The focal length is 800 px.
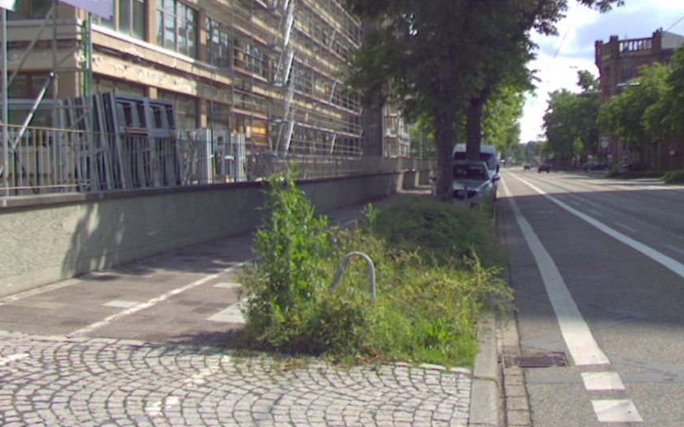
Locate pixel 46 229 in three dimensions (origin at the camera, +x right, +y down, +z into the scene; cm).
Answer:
(-325, 16, 883)

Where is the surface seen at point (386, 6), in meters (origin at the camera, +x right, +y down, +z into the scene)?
(0.91, -4.16, 16.34)

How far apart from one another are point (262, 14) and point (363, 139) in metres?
35.4

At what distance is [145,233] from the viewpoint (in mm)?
11368

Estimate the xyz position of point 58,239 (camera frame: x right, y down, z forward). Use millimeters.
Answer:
(-3212, 283, 9108)

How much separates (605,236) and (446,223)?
261 inches

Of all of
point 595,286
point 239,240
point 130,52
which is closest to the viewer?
point 595,286

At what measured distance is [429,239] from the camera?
1075 centimetres

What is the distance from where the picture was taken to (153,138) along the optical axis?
1438 cm

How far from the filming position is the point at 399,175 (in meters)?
41.7

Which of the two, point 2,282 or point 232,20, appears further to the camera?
point 232,20

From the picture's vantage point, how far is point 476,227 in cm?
1045

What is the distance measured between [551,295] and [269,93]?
39.9 m

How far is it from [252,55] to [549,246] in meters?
29.2

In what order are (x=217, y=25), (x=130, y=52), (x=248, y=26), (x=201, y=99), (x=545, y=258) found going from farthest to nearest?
(x=248, y=26)
(x=217, y=25)
(x=201, y=99)
(x=130, y=52)
(x=545, y=258)

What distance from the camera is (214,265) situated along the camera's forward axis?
35.1 feet

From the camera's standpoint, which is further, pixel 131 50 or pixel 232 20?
pixel 232 20

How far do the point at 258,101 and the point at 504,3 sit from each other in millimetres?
34272

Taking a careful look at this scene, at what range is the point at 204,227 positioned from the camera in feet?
44.8

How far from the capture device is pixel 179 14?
3588 centimetres

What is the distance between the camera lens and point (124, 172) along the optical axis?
1312 cm

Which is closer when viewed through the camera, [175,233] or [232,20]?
[175,233]

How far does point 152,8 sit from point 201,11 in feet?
17.8
